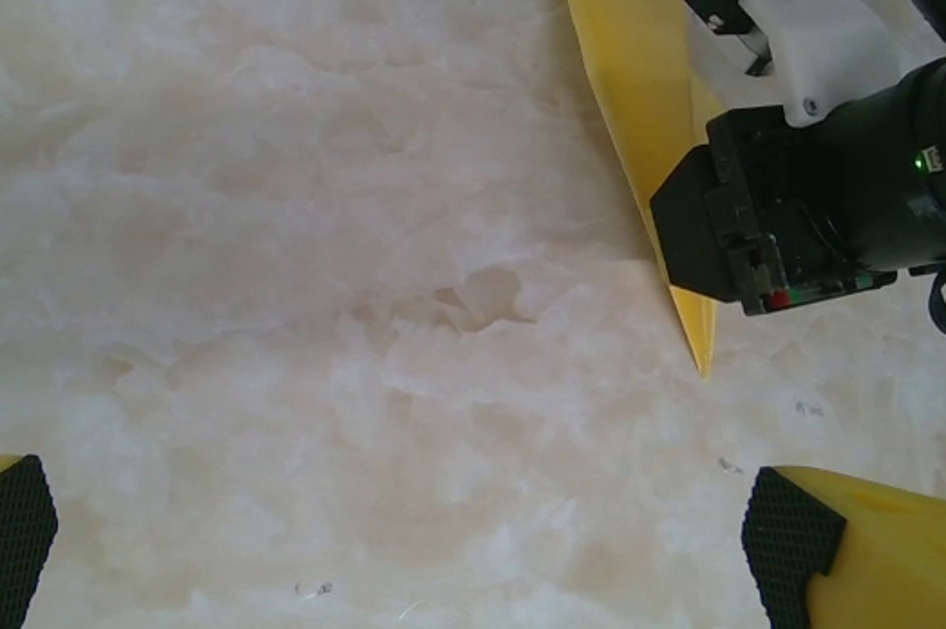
Tool tip moves 190 millimetres along its heading. Still short of the yellow paper sheet at <628, 9> afterwards? Write 1 for yes and 0 for no.
Answer:
1
In the image, to point at the yellow paper sheet at <628, 9>, up or down for the end effector?
Answer:
up
The yellow paper sheet at <628, 9> right of the gripper? Write 1 for yes and 0 for no.
Answer:
1
